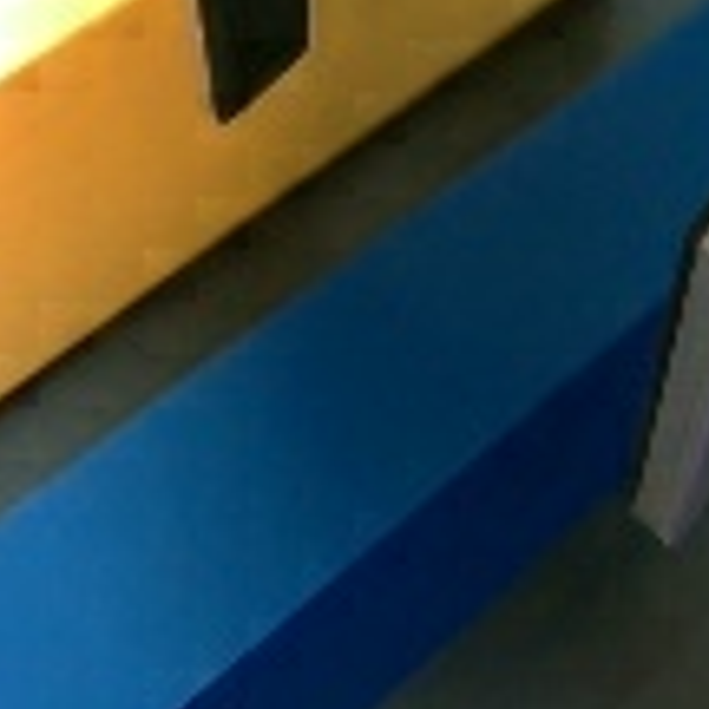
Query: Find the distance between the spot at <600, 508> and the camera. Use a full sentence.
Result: The distance between the lens and the spot at <600, 508> is 18.8 centimeters.
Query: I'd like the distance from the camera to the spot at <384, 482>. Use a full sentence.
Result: The spot at <384, 482> sits 15.0 centimeters from the camera.
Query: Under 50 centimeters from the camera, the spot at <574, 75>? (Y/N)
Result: Y
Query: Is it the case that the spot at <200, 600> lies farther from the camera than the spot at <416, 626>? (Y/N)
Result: N
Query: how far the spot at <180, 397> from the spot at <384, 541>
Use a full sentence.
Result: Taking depth into account, the spot at <180, 397> and the spot at <384, 541> are 3.7 centimeters apart.
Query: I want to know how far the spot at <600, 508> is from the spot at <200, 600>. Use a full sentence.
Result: The spot at <600, 508> and the spot at <200, 600> sit about 8.2 centimeters from each other.
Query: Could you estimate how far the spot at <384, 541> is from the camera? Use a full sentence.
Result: The spot at <384, 541> appears at a camera distance of 14.6 centimeters.
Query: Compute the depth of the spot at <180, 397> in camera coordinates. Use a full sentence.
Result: The distance from the camera to the spot at <180, 397> is 16.0 centimeters.
